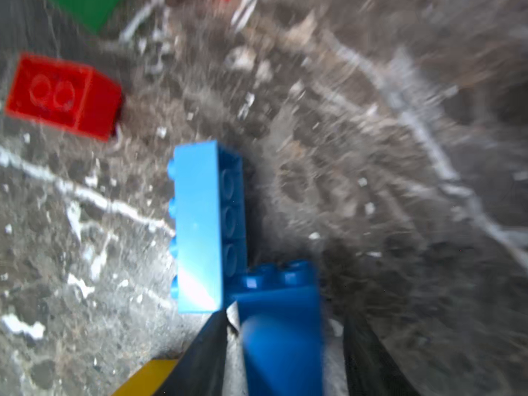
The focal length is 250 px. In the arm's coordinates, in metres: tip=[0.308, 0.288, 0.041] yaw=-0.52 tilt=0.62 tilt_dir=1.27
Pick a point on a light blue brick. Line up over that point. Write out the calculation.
Light blue brick: pixel (203, 221)
Going straight down, the gripper lands at: (282, 322)
Offset right in the picture ≈ -0.032 m
Offset up in the picture ≈ 0.035 m
Picture right, in the arm's axes = (cos(yaw), sin(yaw)) = (cos(-0.52), sin(-0.52)) = (0.868, -0.497)
Picture up, in the arm's axes = (-sin(yaw), cos(yaw)) = (0.497, 0.868)
Move = offset right * picture right + offset up * picture up = -0.032 * (0.868, -0.497) + 0.035 * (0.497, 0.868) = (-0.010, 0.046) m
New position = tip + move = (0.308, 0.288) + (-0.010, 0.046) = (0.298, 0.334) m
Distance to move = sqrt((-0.010)^2 + 0.046^2) = 0.047 m
Already lined up (within 0.02 m)? 0.047 >= 0.02, so no
